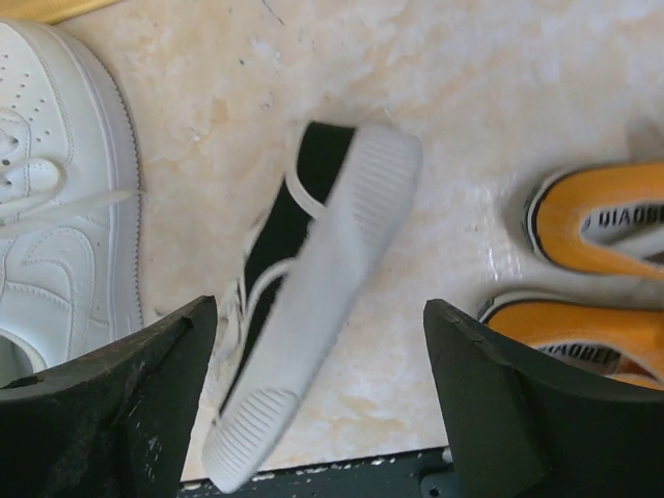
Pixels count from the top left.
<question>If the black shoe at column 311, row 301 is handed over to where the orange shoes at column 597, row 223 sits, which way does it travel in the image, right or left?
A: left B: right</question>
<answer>B</answer>
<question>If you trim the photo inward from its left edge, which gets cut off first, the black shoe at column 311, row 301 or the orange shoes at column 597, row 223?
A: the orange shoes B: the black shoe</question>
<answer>B</answer>
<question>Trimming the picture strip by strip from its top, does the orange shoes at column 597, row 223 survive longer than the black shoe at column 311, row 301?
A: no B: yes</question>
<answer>A</answer>
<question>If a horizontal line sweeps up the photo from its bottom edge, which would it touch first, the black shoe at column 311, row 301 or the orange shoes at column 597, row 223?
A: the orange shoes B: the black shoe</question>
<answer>B</answer>
